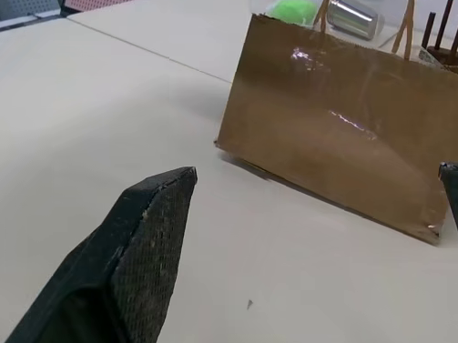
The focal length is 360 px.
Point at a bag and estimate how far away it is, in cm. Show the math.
Location: (359, 126)
Opposite edges: (321, 197), (375, 49)
Size in the image = √((375 - 321)² + (197 - 49)²) = 158 px
Actual size ≈ 12.1 cm
Distance from the camera = focal length · actual size / size in the image = 360 · 12.1 / 158 = 27.6 cm
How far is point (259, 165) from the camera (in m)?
0.307
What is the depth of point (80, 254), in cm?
6.2
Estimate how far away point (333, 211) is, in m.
0.284
